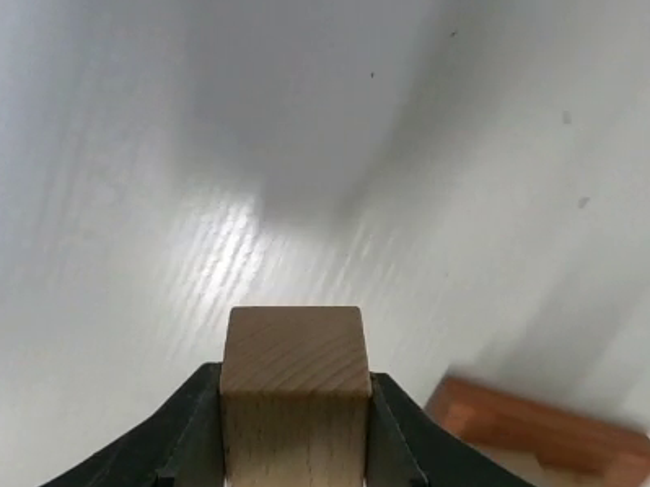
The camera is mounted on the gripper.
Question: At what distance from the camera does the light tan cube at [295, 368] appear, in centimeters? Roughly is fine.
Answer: 13 cm

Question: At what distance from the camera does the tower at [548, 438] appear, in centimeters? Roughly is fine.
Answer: 22 cm

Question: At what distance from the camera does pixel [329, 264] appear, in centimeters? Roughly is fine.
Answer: 20 cm

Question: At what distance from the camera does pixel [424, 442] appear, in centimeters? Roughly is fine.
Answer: 10 cm

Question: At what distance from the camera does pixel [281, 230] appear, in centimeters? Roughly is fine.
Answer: 19 cm

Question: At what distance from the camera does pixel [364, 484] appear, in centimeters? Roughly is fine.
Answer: 14 cm

